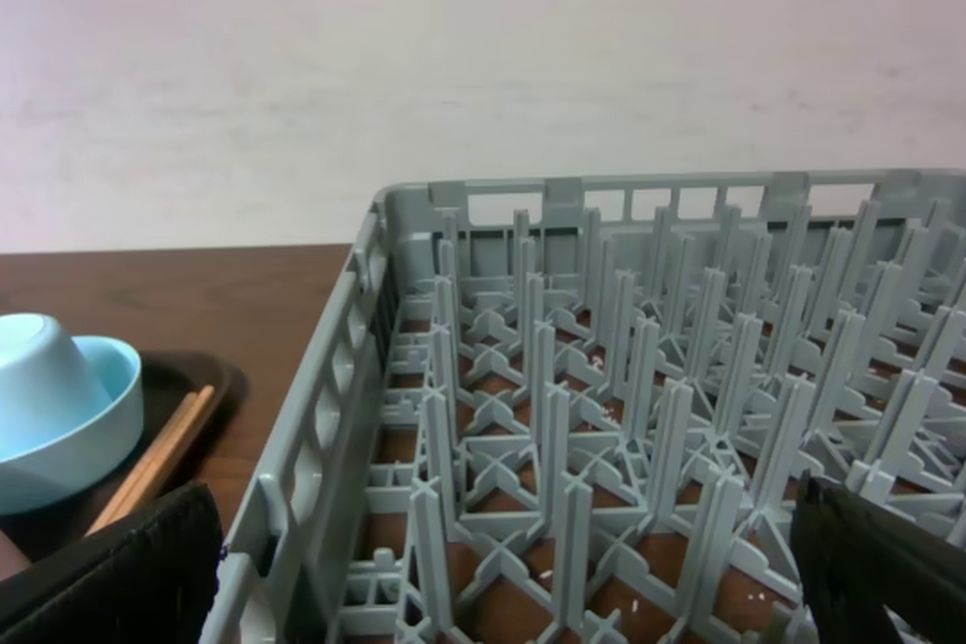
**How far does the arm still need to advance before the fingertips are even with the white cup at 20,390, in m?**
0.170

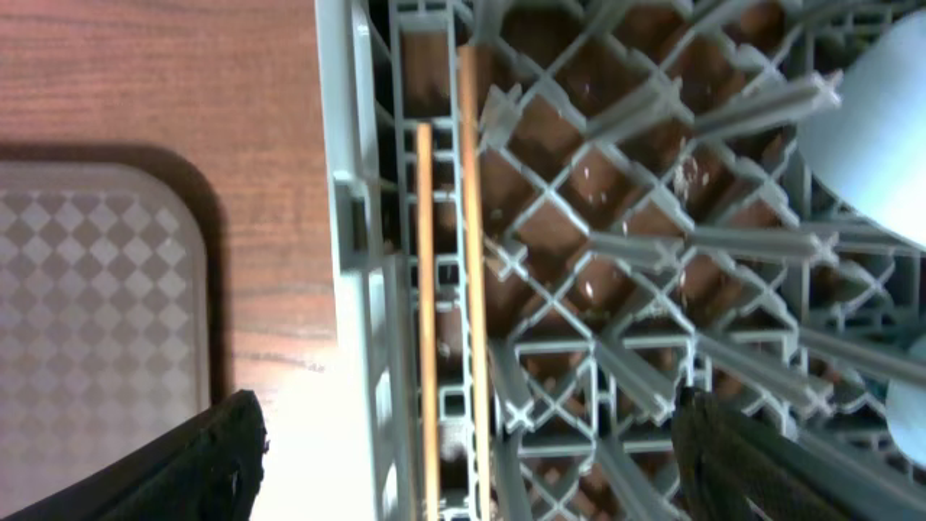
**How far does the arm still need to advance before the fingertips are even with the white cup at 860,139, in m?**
0.103

